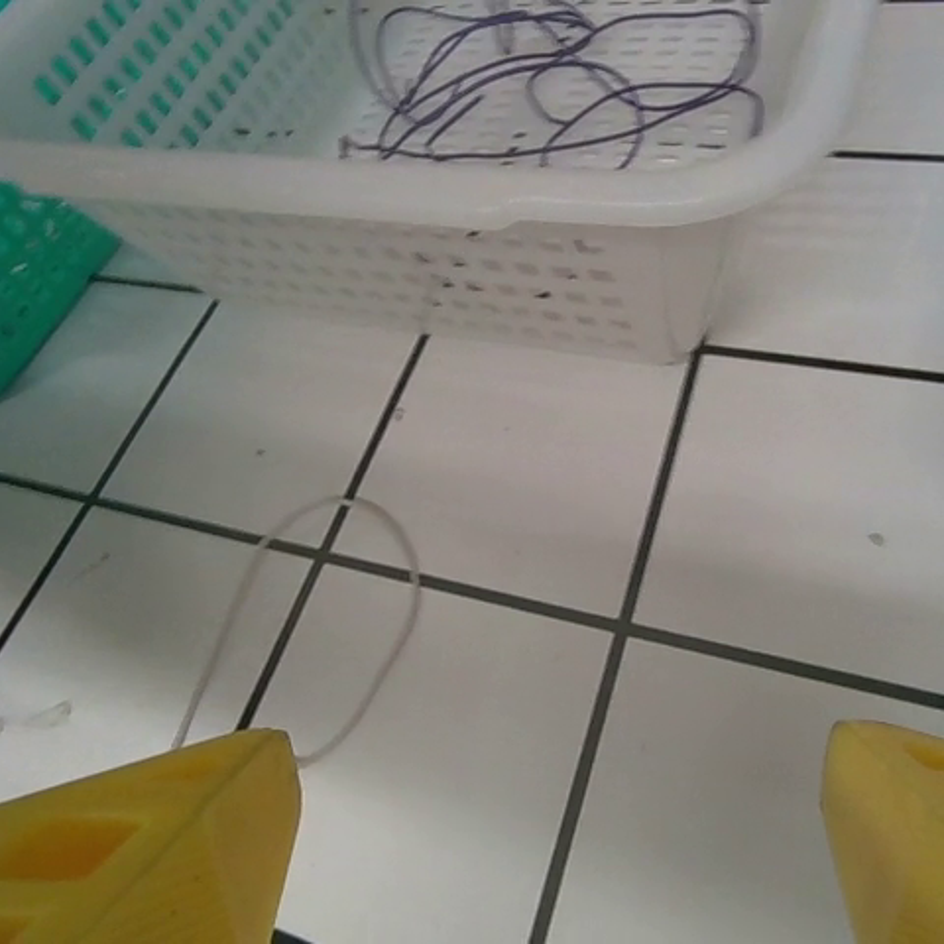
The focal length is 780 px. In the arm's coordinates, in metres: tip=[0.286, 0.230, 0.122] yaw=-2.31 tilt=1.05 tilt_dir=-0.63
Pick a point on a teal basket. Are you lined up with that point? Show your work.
Teal basket: at (6, 260)
Going straight down, the gripper lands at: (651, 873)
Gap right in the picture ≈ -0.220 m
Gap up in the picture ≈ 0.211 m
Picture right, in the arm's axes = (cos(yaw), sin(yaw)) = (cos(-2.31), sin(-2.31)) = (-0.674, -0.739)
Picture up, in the arm's axes = (-sin(yaw), cos(yaw)) = (0.739, -0.674)
Move = gap right × picture right + gap up × picture up = -0.220 × (-0.674, -0.739) + 0.211 × (0.739, -0.674) = (0.304, 0.020) m
New position = tip + move = (0.286, 0.230) + (0.304, 0.020) = (0.590, 0.250) m
Distance to move = √(0.304² + 0.020²) = 0.305 m
Lined up (within 0.02 m)? 0.305 ≥ 0.02, so no
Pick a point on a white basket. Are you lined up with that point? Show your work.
White basket: at (217, 107)
Going straight down, the gripper lands at: (651, 873)
Gap right in the picture ≈ -0.142 m
Gap up in the picture ≈ 0.271 m
Picture right, in the arm's axes = (cos(yaw), sin(yaw)) = (cos(-2.31), sin(-2.31)) = (-0.674, -0.739)
Picture up, in the arm's axes = (-sin(yaw), cos(yaw)) = (0.739, -0.674)
Move = gap right × picture right + gap up × picture up = -0.142 × (-0.674, -0.739) + 0.271 × (0.739, -0.674) = (0.296, -0.078) m
New position = tip + move = (0.286, 0.230) + (0.296, -0.078) = (0.582, 0.152) m
Distance to move = √(0.296² + (-0.078)²) = 0.306 m
Lined up (within 0.02 m)? 0.306 ≥ 0.02, so no
